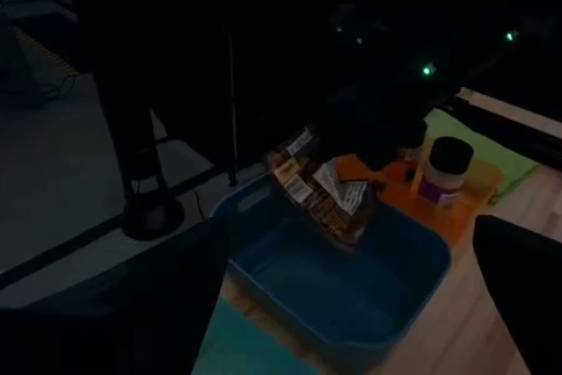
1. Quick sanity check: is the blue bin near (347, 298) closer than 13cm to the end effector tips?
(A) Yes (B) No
(B)
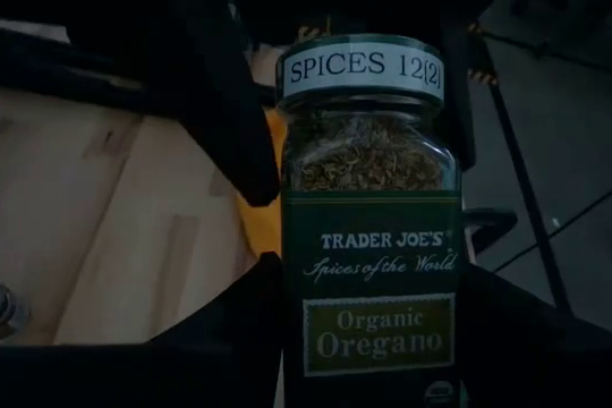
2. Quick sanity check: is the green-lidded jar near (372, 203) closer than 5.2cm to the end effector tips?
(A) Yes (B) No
(A)
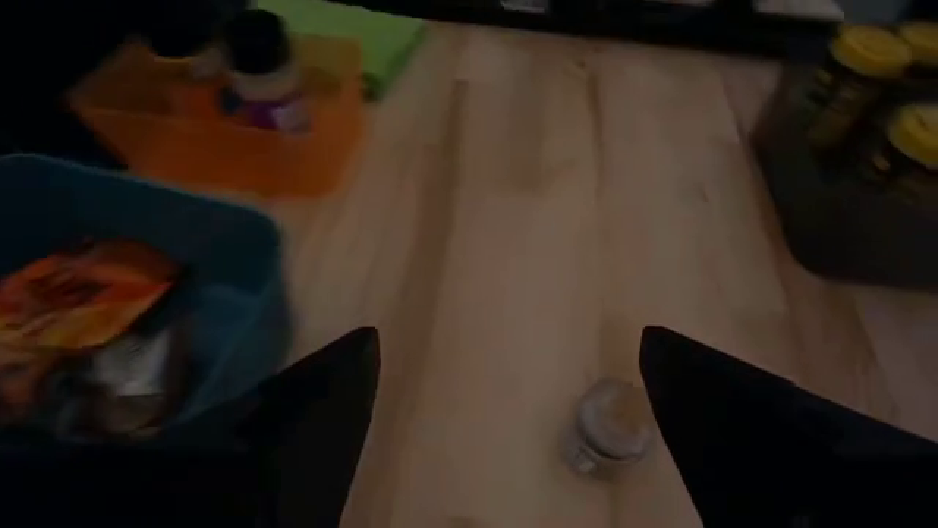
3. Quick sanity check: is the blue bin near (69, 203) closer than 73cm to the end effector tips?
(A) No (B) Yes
(B)
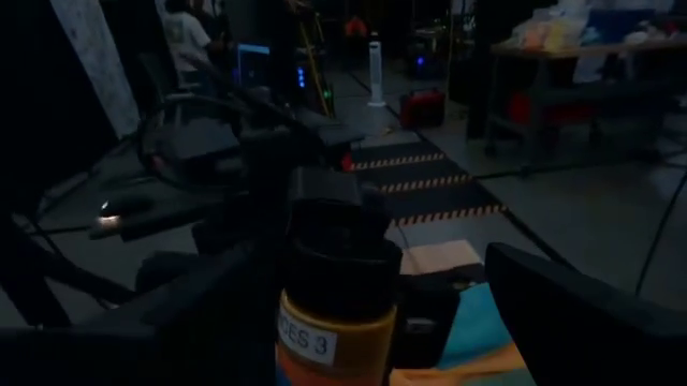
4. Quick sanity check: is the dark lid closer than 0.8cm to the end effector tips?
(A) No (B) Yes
(A)
